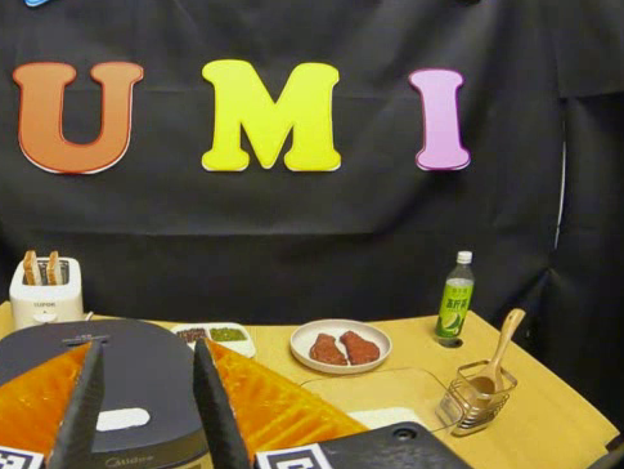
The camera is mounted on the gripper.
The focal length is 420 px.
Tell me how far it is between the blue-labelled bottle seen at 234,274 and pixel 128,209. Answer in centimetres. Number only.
Can't see any blue-labelled bottle.
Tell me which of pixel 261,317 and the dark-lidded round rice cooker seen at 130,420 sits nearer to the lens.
dark-lidded round rice cooker seen at 130,420
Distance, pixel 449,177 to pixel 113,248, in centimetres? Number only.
84.4
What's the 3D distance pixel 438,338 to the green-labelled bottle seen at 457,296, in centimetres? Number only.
10.9
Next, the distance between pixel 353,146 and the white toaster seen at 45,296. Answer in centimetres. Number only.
72.7
